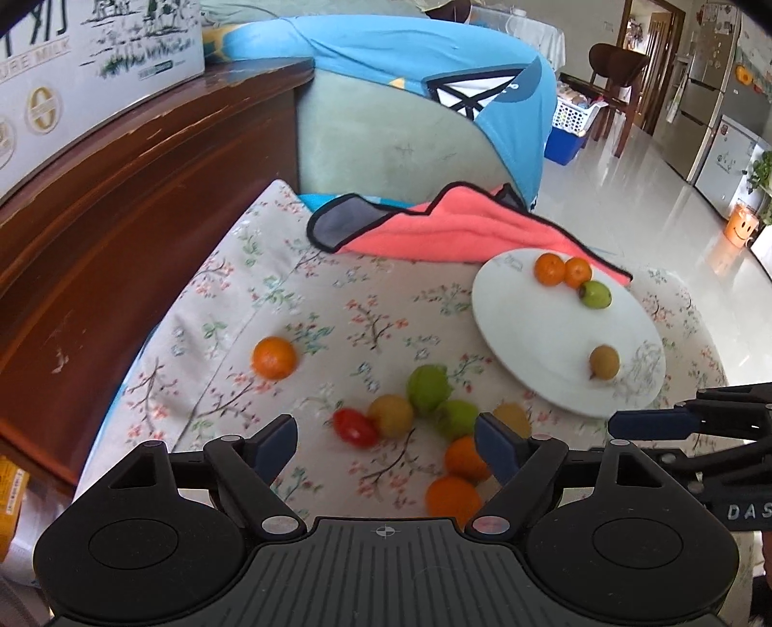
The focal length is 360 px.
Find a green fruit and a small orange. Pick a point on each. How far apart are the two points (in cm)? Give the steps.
Green fruit: at (430, 388), depth ≈ 23.1 cm
Small orange: at (274, 360), depth ≈ 23.8 cm
Gap in the image plane ≈ 10.6 cm
Depth gap = 23.8 − 23.1 = 0.7 cm
Total distance = √(gap in the image plane² + depth gap²) = √(10.6² + 0.7²) = 10.6 cm
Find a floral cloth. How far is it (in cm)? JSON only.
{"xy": [363, 320], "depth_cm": 29.5}
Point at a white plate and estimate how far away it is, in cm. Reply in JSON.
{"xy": [540, 332], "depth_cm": 29.7}
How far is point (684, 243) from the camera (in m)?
1.233
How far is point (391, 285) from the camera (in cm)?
32.7
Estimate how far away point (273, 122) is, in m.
0.330
